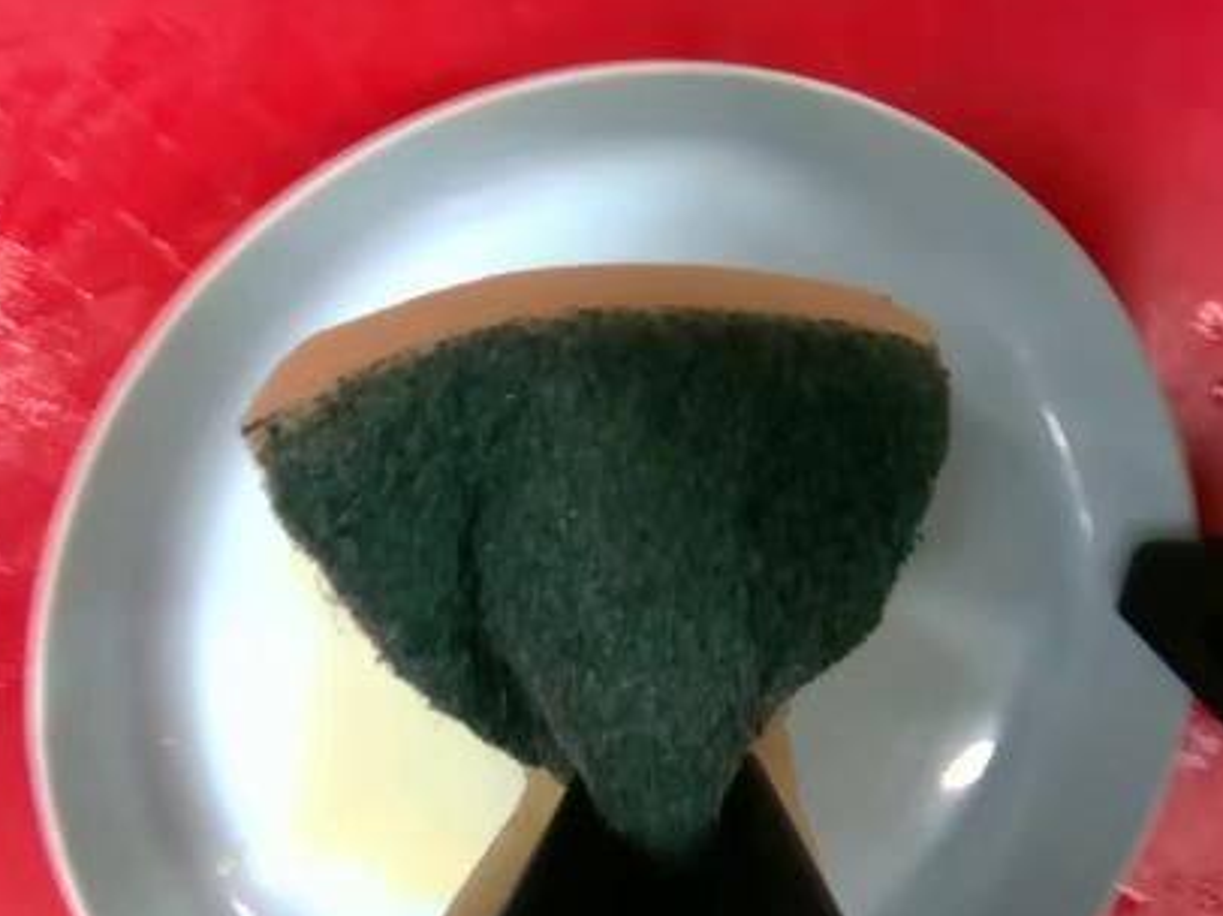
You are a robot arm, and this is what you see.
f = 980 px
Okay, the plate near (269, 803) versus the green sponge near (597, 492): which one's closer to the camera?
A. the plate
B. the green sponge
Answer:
B.
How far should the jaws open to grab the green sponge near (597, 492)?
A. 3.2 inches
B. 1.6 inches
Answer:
B.
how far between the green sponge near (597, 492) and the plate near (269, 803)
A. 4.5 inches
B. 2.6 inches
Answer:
A.
